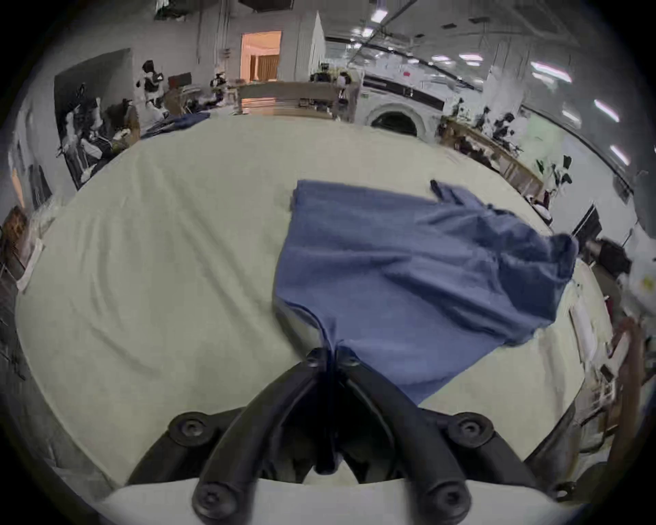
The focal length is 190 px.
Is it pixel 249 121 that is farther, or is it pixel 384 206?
pixel 249 121

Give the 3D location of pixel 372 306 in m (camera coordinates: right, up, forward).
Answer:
(0.041, -0.041, 0.175)

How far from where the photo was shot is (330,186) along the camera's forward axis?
11.11 inches

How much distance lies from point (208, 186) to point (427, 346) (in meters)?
0.370

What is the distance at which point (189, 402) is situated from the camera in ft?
0.327

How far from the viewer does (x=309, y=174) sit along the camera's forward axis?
0.321m

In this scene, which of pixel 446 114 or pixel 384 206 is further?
pixel 446 114

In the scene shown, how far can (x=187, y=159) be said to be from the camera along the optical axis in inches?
12.89

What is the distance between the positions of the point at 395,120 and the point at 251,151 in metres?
1.143

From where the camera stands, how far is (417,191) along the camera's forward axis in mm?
347

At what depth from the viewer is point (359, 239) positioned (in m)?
0.211

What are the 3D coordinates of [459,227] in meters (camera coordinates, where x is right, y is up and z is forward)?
(0.213, 0.058, 0.267)

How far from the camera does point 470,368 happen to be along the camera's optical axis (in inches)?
5.66

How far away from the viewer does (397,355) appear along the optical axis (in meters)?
0.147

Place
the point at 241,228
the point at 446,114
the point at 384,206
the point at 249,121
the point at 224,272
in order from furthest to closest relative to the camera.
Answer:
1. the point at 446,114
2. the point at 249,121
3. the point at 384,206
4. the point at 241,228
5. the point at 224,272

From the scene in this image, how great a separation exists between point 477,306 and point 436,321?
61mm

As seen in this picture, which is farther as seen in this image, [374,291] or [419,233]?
[419,233]

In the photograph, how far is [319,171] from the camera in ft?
1.095

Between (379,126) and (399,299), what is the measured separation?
1330 mm

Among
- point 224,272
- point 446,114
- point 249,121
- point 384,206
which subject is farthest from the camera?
point 446,114

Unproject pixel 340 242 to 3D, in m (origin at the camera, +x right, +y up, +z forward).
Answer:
(0.013, 0.022, 0.207)

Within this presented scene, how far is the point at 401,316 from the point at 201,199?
30.9 centimetres

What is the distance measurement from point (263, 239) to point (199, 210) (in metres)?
0.118
